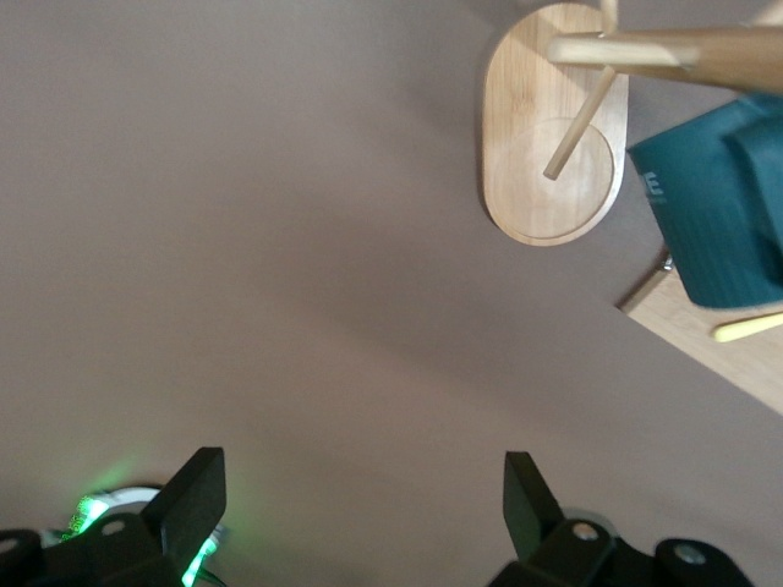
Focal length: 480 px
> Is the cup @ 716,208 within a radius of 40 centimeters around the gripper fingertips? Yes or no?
yes
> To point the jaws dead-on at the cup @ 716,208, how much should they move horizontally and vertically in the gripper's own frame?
right: 15.9 centimeters, then up: 9.9 centimeters
